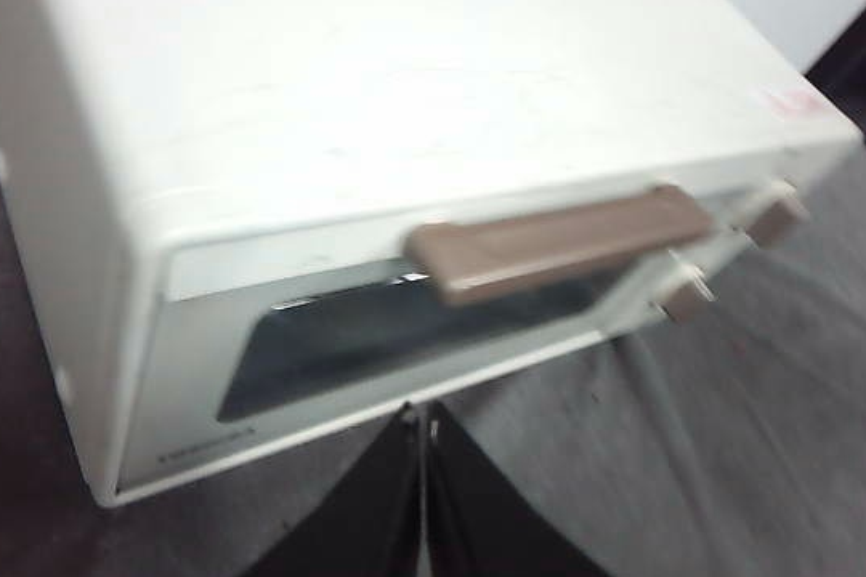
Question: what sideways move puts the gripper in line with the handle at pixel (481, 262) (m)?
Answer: Right 0.018 m

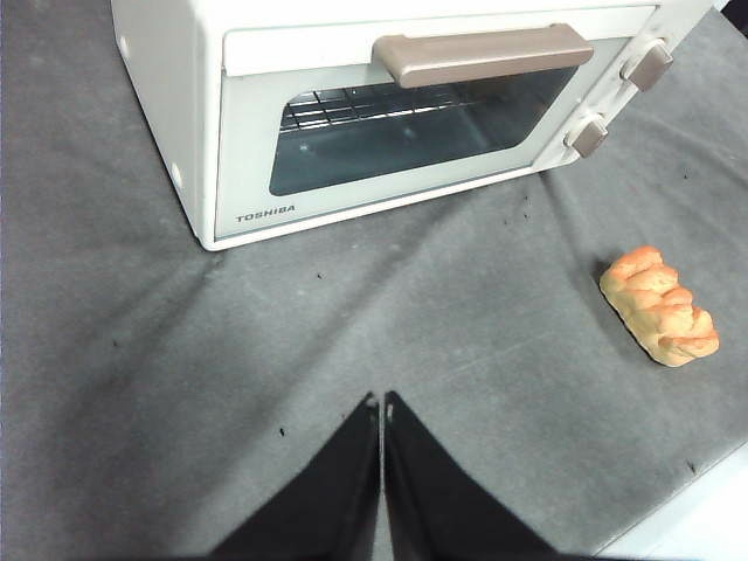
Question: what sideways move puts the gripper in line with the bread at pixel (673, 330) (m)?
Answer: Right 0.232 m

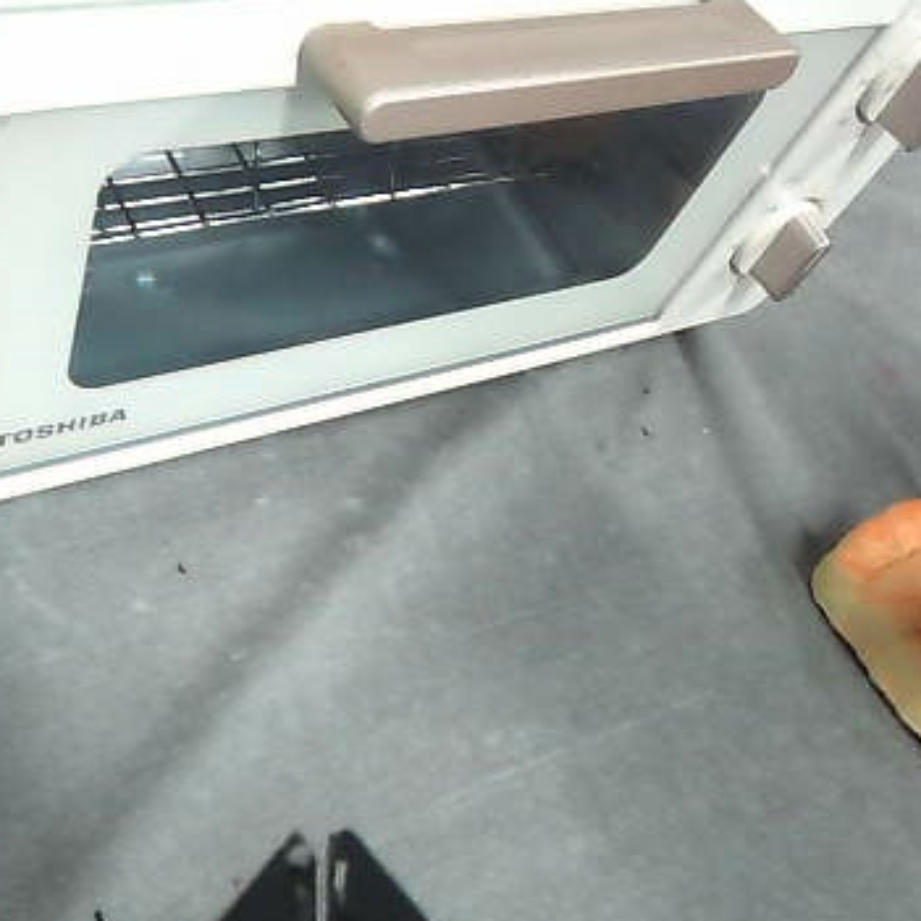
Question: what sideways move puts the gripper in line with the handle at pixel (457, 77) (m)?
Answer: Right 0.029 m

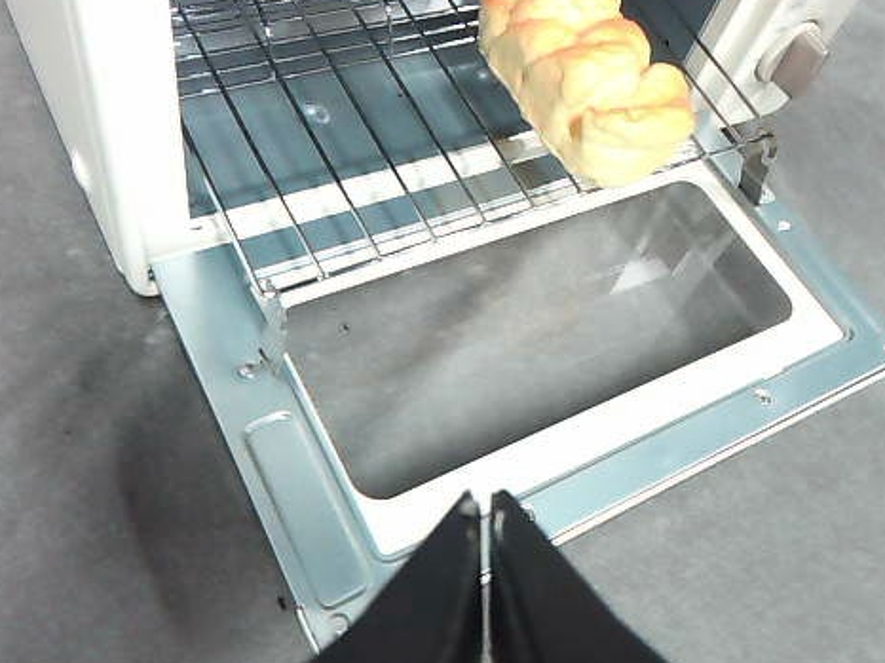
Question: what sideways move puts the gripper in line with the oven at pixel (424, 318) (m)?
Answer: Left 0.029 m

